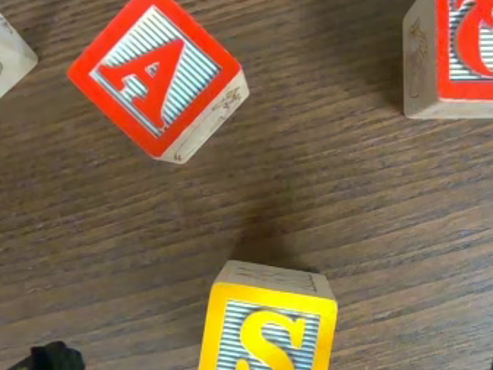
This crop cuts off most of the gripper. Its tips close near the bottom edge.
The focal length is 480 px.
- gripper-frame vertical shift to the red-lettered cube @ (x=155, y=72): up by 0.049 m
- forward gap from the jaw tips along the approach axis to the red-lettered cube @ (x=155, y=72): 0.044 m
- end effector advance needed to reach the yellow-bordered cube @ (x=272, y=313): 0.017 m
